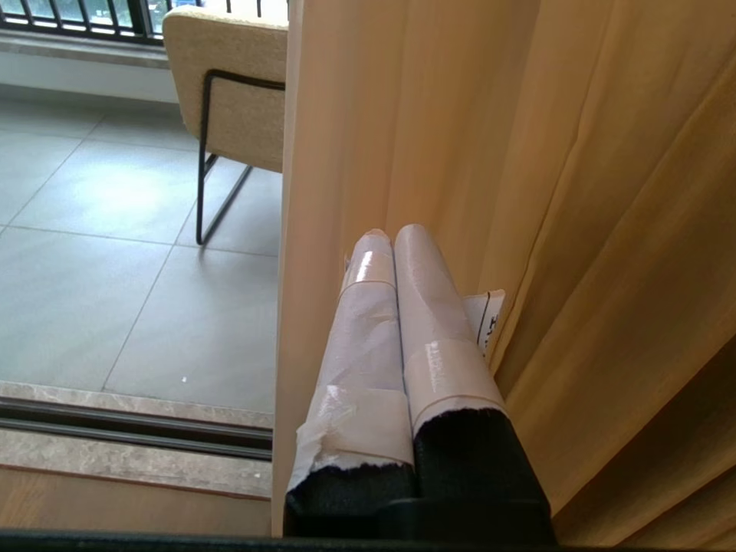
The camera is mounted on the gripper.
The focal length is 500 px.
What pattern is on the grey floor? Large square tiles with thin grout lines
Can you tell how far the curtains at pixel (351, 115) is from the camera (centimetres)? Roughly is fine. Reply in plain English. That's 34cm.
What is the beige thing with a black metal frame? It is a chair with a padded back.
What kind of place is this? Indoors, by a doorway to a balcony
